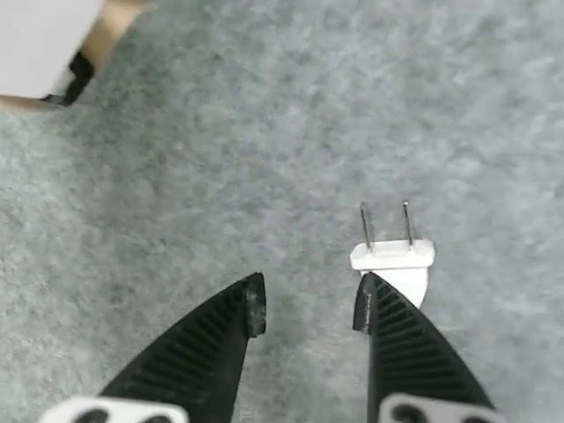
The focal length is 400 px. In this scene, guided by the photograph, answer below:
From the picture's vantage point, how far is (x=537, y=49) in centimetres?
10.5

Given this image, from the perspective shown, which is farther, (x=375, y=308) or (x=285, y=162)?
(x=285, y=162)

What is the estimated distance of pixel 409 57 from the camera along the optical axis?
114 millimetres

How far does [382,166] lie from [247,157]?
0.045m

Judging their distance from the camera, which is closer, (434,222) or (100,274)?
(434,222)

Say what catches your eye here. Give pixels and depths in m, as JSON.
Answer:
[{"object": "grey mat", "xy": [265, 132], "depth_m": 0.131}, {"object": "white two-prong plug", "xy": [394, 257], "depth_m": 0.124}]

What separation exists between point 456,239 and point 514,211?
17 mm

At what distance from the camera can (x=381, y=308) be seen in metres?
0.104

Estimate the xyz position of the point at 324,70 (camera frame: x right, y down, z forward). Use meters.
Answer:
(0.011, -0.043, 0.122)

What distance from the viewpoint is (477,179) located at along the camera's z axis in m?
0.116

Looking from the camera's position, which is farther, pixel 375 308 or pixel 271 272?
pixel 271 272

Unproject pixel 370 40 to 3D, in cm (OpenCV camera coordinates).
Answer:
(2.4, -5.0, 11.6)

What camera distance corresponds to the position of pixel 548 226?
0.113 m

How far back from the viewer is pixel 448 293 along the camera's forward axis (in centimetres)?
12.4

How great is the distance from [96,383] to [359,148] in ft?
0.500

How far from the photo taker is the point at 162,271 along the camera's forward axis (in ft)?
0.503

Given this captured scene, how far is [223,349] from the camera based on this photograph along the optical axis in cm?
9.7

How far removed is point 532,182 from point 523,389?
0.212 feet
